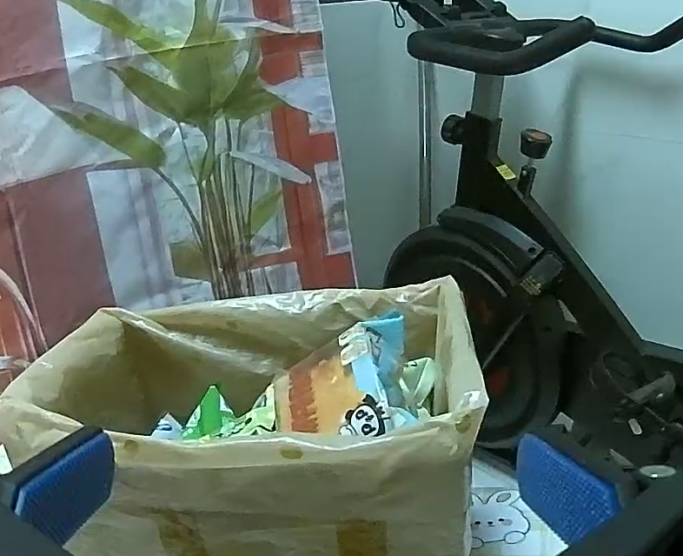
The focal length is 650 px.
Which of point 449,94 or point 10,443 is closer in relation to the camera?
point 10,443

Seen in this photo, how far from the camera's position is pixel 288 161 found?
0.928 m

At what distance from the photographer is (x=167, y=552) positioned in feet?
1.205

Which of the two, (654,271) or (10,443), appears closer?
(10,443)

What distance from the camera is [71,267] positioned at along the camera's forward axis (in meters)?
0.774

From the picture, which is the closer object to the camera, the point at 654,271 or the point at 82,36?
the point at 82,36

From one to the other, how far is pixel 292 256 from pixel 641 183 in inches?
26.81

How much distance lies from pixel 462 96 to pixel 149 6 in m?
0.861

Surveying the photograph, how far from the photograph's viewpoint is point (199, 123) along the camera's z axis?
0.836 meters

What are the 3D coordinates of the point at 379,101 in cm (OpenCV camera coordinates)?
(8.8, -40.3, 144.7)

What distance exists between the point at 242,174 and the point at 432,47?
0.316 metres

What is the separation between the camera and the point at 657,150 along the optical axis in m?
1.086

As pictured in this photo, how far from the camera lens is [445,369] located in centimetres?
40.1

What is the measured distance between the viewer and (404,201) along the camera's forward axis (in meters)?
1.509

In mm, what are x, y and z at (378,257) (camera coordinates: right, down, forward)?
(86, -48, 1504)

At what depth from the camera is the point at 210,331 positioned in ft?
1.736

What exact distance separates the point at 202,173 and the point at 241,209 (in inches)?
3.15
